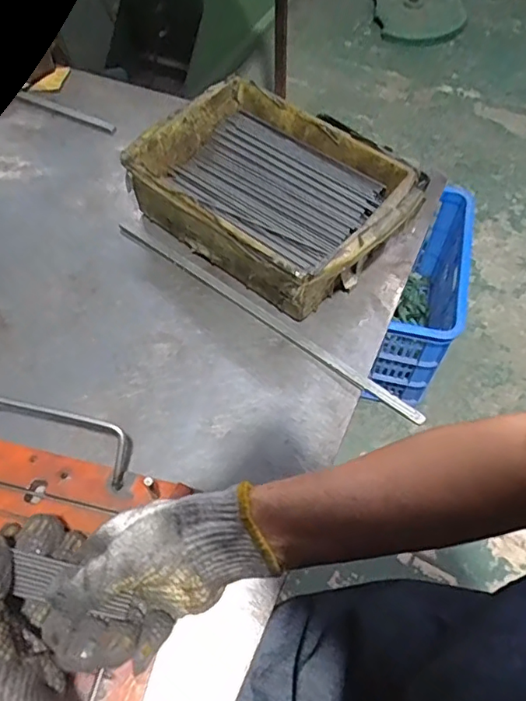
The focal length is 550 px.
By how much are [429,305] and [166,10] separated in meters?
1.238

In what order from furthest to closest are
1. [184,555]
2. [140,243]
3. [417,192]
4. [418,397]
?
[418,397] → [140,243] → [417,192] → [184,555]

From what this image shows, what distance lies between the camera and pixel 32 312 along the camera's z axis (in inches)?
20.66

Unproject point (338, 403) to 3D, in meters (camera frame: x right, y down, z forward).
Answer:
(0.066, 0.047, 0.481)

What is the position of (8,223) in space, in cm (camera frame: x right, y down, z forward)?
(-27.4, -13.7, 59.1)

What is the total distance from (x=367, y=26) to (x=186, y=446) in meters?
2.159

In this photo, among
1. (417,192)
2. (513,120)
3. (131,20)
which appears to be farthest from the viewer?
(131,20)

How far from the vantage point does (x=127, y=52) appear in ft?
6.768

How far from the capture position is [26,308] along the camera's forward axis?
527mm

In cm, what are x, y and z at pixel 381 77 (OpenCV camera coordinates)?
(41.5, -95.7, 192.4)

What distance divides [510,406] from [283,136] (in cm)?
90.4

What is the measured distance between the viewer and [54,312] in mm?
525

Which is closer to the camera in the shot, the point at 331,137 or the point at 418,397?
the point at 331,137

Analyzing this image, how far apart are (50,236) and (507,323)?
1.132 meters

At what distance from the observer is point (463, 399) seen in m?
1.246

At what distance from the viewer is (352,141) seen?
21.40 inches

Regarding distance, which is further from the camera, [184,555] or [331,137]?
[331,137]

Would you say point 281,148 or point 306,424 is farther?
point 281,148

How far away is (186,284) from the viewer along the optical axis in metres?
0.541

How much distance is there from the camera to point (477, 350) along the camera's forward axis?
131.7 centimetres

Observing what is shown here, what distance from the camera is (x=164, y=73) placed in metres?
1.796

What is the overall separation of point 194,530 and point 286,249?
0.286m

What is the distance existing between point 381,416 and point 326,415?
30.84 inches
